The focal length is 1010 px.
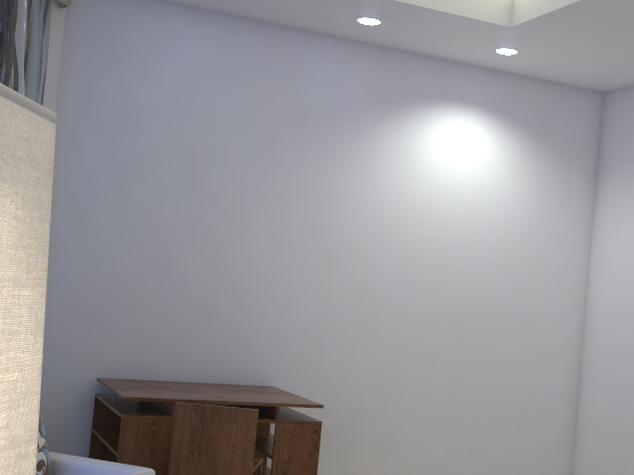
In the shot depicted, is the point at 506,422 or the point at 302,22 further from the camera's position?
the point at 506,422

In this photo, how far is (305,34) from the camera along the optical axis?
17.9 feet

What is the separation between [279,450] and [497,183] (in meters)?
2.19

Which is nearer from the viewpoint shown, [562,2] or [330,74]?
[562,2]

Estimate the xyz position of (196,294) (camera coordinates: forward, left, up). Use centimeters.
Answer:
(521, 61, -29)

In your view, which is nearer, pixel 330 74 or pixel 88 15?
pixel 88 15

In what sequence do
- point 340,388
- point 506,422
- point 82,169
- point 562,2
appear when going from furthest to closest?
point 506,422, point 340,388, point 82,169, point 562,2

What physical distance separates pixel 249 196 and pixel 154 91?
709 millimetres

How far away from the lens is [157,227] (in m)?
5.15

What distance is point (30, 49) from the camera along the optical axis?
4.65 m

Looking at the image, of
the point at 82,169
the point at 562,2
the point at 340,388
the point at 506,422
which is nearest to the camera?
the point at 562,2

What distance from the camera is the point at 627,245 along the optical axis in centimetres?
574

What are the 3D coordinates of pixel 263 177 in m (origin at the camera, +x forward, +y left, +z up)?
(5.35, 0.27, 0.32)

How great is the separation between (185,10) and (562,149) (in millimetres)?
2369

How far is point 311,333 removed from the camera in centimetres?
542

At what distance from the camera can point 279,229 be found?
5371 millimetres

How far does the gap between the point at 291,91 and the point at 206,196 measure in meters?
0.73

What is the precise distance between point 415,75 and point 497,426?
2.08m

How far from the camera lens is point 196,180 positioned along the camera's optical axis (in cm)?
522

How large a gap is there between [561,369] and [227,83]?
2.60 metres

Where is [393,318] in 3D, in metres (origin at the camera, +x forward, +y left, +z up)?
(5.59, -0.43, -0.45)

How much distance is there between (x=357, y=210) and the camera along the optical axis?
5.53m

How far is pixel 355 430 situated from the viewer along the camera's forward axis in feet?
18.0
